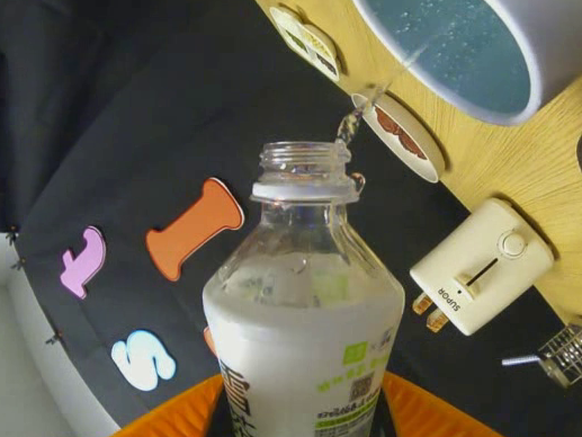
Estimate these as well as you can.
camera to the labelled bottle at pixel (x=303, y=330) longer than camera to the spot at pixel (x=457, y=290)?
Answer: No
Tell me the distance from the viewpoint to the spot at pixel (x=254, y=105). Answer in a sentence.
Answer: The camera is 34 inches from the spot at pixel (x=254, y=105).
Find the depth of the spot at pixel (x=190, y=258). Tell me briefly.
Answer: Roughly 35 inches.
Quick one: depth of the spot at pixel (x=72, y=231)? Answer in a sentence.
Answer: It's about 43 inches away.
